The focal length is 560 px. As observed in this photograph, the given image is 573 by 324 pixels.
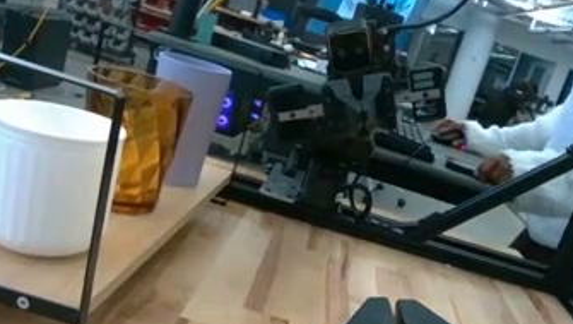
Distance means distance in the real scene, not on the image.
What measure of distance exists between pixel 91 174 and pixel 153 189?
15.3 cm

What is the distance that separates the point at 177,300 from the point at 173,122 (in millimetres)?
169

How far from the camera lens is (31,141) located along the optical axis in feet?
1.21

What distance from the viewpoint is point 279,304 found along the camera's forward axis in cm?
54.7

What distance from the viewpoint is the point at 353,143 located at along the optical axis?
770mm

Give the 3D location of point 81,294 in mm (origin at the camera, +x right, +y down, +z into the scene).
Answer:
(-140, 91, 388)

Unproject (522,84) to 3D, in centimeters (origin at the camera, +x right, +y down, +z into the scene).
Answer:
(192.0, -62.5, 441.8)

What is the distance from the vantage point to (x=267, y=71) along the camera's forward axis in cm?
108.5

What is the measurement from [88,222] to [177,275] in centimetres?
15.5

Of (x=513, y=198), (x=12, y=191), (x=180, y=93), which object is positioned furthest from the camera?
(x=513, y=198)

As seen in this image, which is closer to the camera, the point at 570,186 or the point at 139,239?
the point at 139,239

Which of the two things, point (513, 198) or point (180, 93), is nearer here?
point (180, 93)

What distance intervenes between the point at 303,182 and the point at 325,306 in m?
0.30

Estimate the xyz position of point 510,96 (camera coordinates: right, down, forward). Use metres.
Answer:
(1.834, -0.531, 4.448)

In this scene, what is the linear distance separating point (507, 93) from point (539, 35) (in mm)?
503

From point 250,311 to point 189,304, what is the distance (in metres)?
0.06

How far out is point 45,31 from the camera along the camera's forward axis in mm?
4134

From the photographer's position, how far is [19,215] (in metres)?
0.40

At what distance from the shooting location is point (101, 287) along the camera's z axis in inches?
15.44

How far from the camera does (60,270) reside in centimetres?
41.3

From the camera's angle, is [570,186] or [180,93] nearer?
[180,93]

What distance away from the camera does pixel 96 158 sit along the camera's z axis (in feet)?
1.27

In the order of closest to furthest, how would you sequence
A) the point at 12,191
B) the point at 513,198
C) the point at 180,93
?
1. the point at 12,191
2. the point at 180,93
3. the point at 513,198
